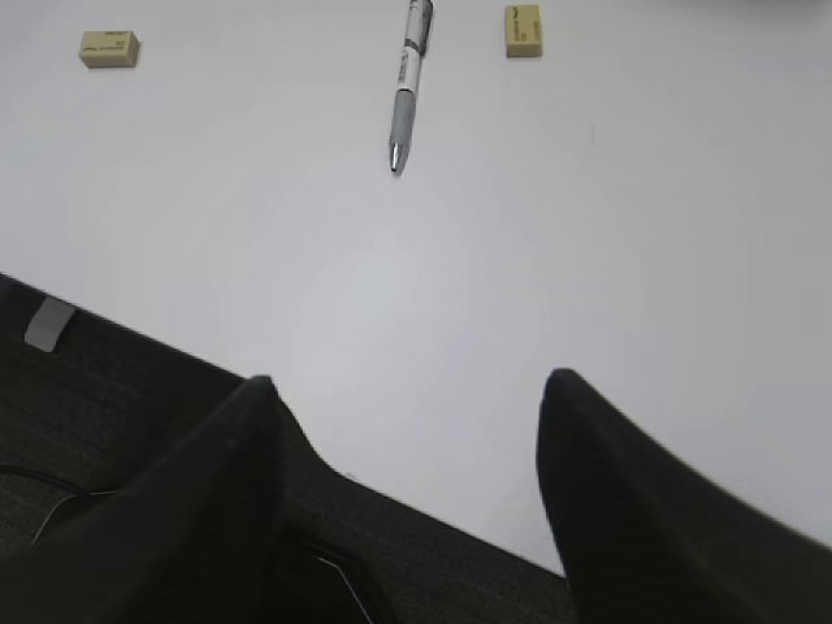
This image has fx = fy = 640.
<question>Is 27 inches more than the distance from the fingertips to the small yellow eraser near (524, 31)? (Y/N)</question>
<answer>Y.</answer>
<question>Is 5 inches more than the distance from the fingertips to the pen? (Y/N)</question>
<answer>N.</answer>
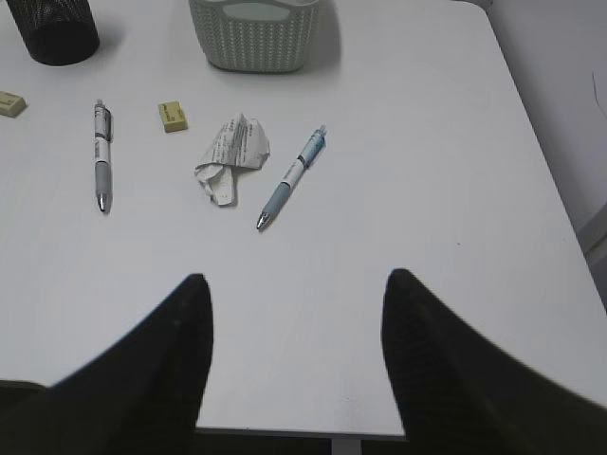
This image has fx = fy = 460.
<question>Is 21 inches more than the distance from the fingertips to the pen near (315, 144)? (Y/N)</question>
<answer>Y.</answer>
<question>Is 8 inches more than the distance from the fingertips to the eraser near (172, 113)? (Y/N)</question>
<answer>N.</answer>
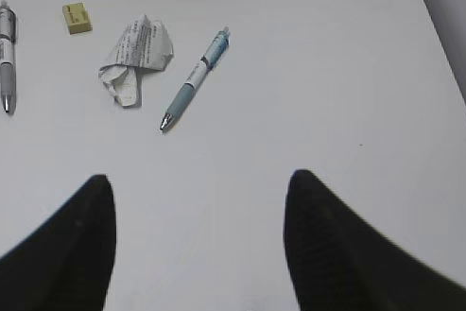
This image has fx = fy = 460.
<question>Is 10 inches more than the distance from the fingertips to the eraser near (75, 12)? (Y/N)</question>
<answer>N.</answer>
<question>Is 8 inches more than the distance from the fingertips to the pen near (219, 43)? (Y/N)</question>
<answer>N.</answer>
